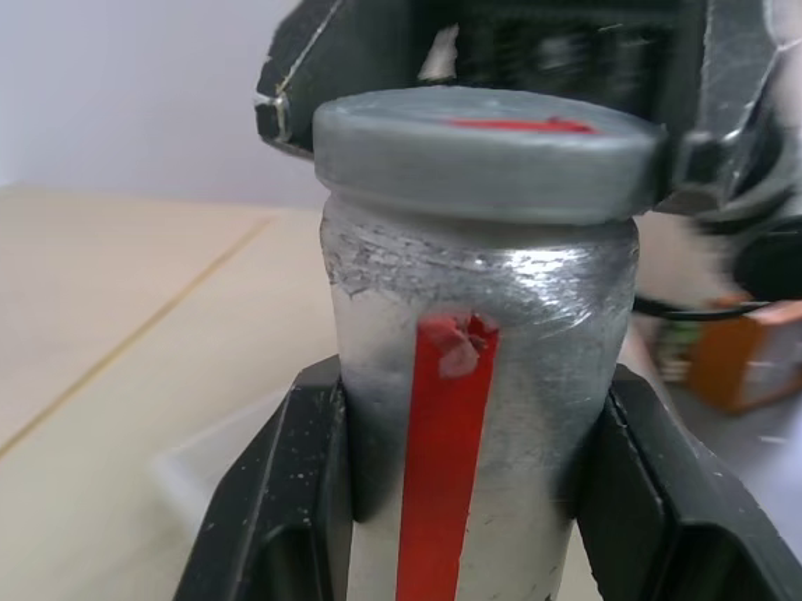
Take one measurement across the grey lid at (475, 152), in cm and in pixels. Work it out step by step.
Physical size ~ 4.0 cm
Edge pixels: (314, 138), (655, 168)
Apparent size = sqrt((655 - 314)**2 + (168 - 138)**2) = 342 px
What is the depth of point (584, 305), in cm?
6.4
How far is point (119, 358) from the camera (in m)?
0.379
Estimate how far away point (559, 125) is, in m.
0.061
